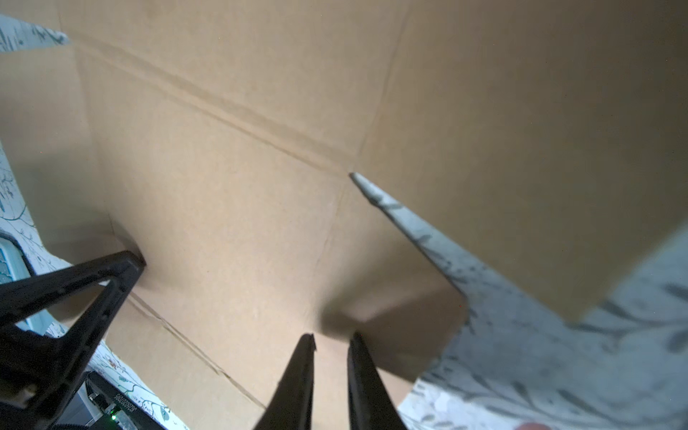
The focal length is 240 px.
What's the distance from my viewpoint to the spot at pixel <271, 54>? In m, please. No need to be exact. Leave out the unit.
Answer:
0.07
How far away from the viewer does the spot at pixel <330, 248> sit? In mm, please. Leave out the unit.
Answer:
85
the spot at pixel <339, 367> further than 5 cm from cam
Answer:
yes
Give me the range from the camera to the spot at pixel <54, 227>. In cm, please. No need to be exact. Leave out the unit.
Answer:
15
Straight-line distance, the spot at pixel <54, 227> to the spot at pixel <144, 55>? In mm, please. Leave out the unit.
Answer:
140
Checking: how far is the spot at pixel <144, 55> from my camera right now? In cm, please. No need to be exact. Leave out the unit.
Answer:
9
